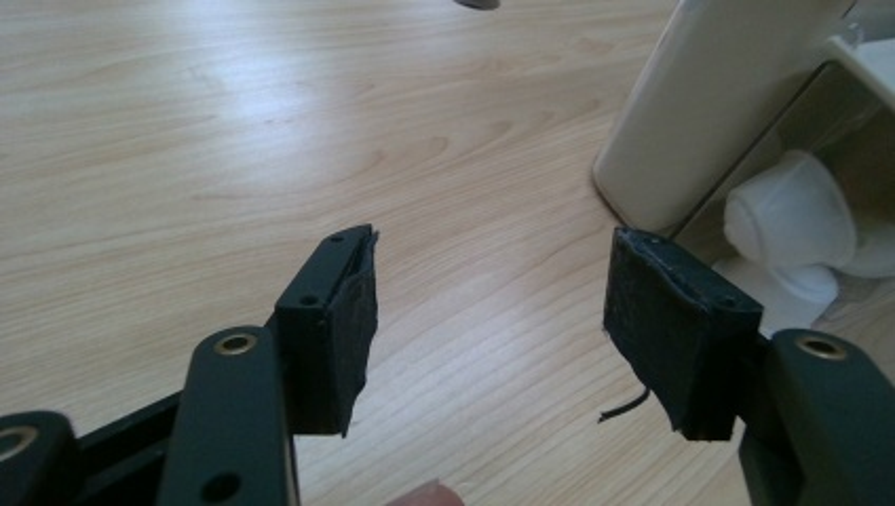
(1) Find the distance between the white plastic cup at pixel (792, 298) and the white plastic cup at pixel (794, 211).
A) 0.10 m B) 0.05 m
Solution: B
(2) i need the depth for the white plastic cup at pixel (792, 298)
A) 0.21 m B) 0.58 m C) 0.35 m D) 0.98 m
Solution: A
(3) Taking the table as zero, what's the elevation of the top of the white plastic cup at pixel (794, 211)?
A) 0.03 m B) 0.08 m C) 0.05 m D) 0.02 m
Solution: B
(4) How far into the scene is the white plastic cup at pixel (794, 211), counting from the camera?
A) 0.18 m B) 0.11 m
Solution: A
